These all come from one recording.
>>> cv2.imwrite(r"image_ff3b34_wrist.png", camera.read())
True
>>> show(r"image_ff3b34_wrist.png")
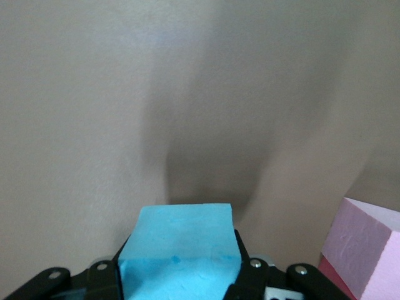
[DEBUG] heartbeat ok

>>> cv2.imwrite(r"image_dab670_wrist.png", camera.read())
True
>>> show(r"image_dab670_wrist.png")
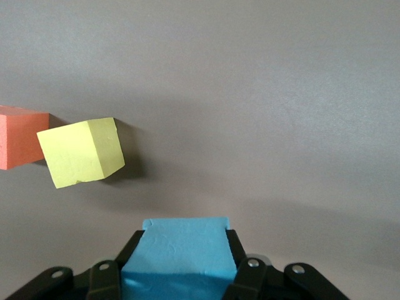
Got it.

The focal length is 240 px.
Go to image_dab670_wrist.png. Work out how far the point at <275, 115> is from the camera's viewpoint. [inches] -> The point at <275, 115> sits about 11.0 inches away.
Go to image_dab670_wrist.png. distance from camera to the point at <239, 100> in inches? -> Roughly 11.0 inches from the viewpoint.
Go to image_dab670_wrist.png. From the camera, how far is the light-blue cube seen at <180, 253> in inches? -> Approximately 5.0 inches.
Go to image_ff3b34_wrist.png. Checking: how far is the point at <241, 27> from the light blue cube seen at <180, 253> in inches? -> Approximately 6.3 inches.
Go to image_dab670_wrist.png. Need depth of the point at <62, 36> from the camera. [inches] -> Somewhere near 11.2 inches.
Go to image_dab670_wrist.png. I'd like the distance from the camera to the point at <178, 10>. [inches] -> That's 10.5 inches.
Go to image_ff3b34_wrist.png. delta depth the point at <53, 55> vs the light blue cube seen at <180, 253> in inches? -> It's 2.3 inches farther away.
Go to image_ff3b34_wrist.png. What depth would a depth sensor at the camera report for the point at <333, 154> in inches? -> It's about 8.3 inches away.
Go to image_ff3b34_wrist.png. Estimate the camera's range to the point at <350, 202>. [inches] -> 8.2 inches, roughly.
